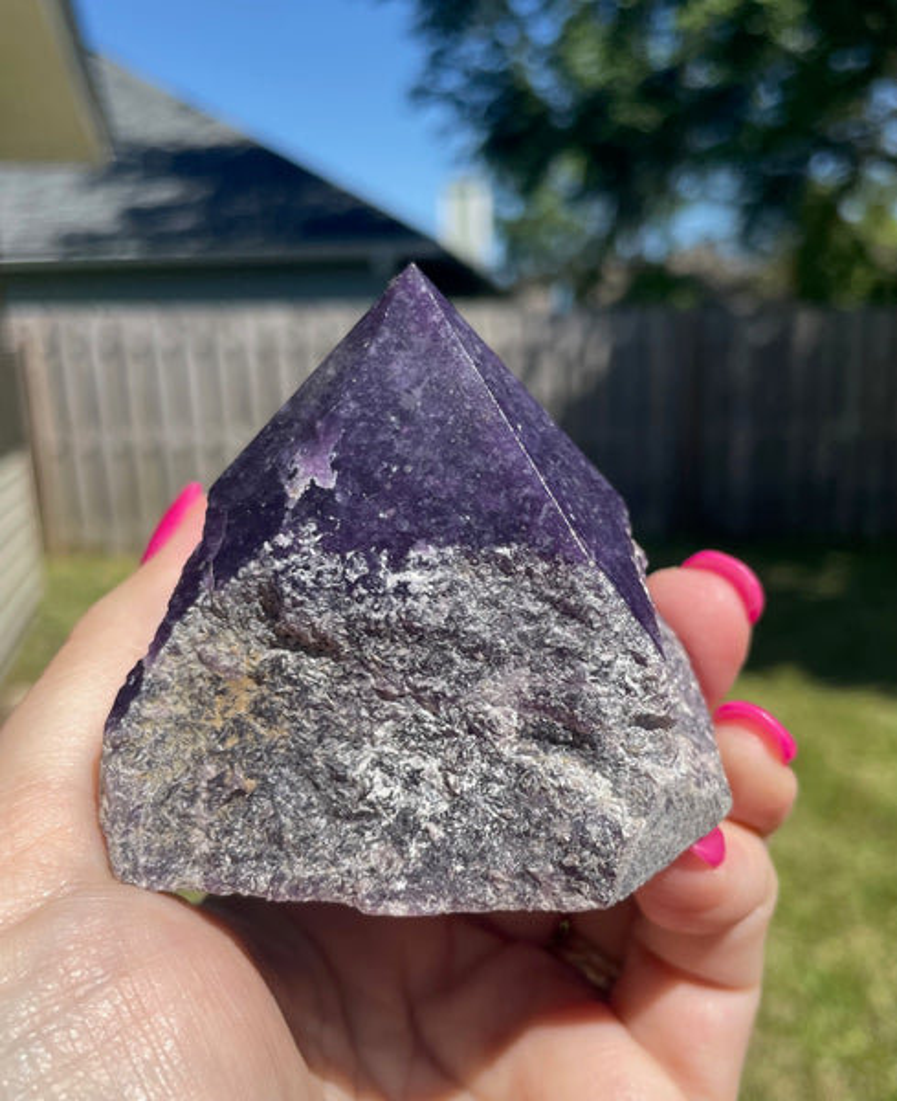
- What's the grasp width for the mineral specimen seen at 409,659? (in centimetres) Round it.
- 8 centimetres
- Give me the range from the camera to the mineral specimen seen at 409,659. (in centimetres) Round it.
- 18 centimetres
